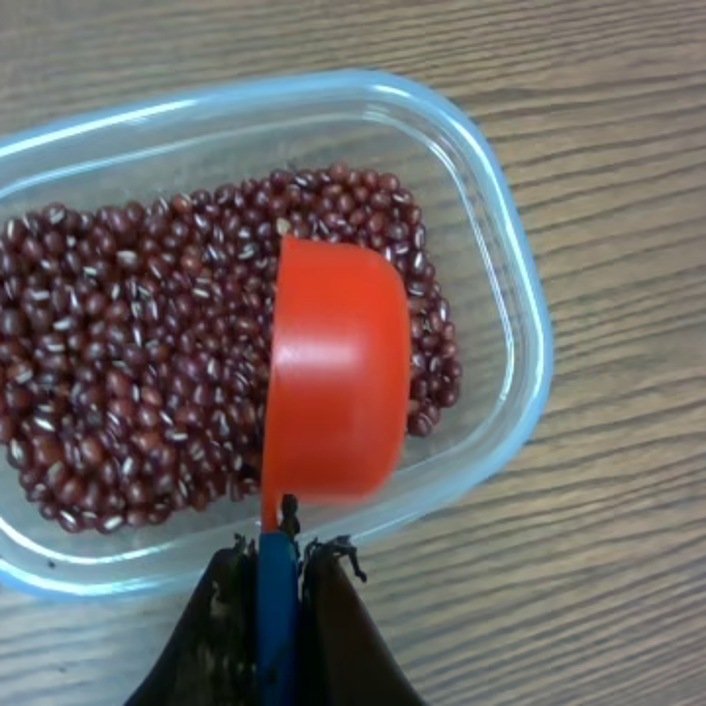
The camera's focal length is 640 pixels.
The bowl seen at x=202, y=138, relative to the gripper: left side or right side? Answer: left
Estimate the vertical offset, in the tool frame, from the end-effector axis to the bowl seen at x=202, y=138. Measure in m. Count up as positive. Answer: +0.052
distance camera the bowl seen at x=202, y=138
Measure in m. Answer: 0.167
